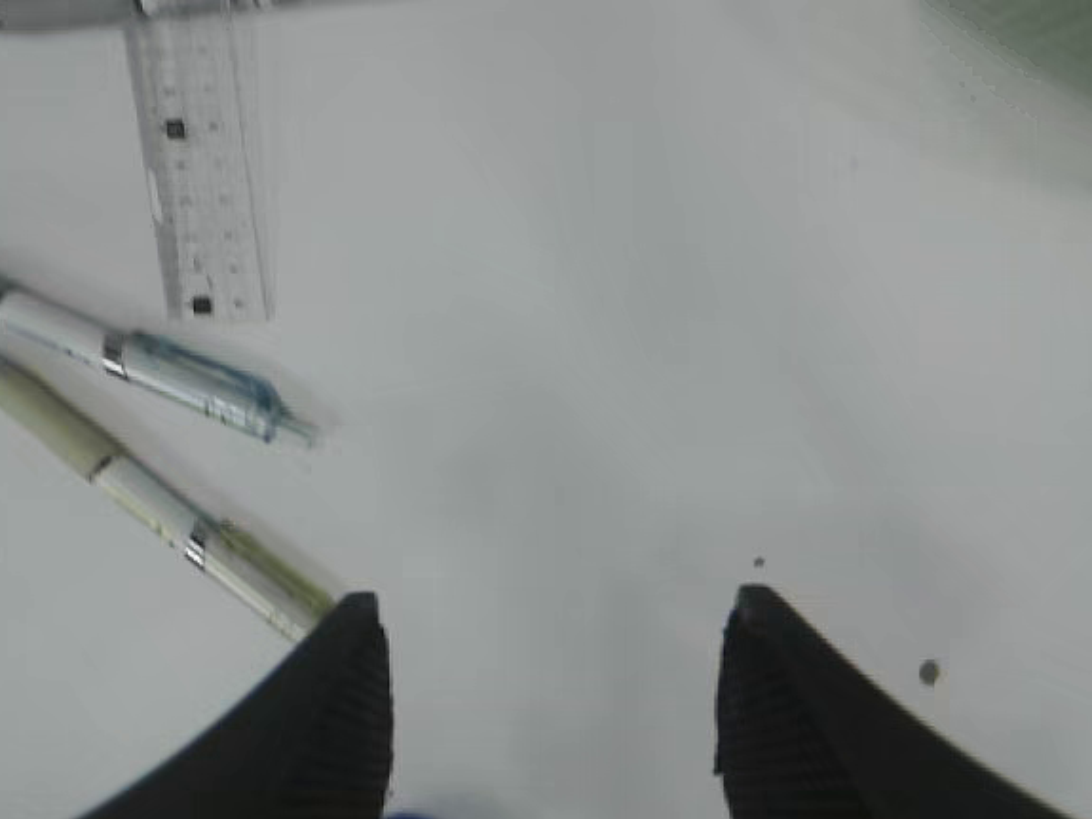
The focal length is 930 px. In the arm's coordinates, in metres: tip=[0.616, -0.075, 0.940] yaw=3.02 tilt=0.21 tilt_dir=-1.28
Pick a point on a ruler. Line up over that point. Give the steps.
Ruler: at (185, 57)
Where the gripper would land: (584, 388)
Error right in the picture ≈ -0.110 m
Error up in the picture ≈ 0.089 m
Picture right, in the arm's axes = (cos(yaw), sin(yaw)) = (cos(3.02), sin(3.02)) = (-0.993, 0.121)
Picture up, in the arm's axes = (-sin(yaw), cos(yaw)) = (-0.121, -0.993)
Move = error right · picture right + error up · picture up = -0.110 · (-0.993, 0.121) + 0.089 · (-0.121, -0.993) = (0.098, -0.102) m
Target = tip + move = (0.616, -0.075) + (0.098, -0.102) = (0.714, -0.177) m
Length of the move = √(0.098² + (-0.102)²) = 0.141 m
Lined up before the move (within 0.02 m)? 0.141 ≥ 0.02, so no
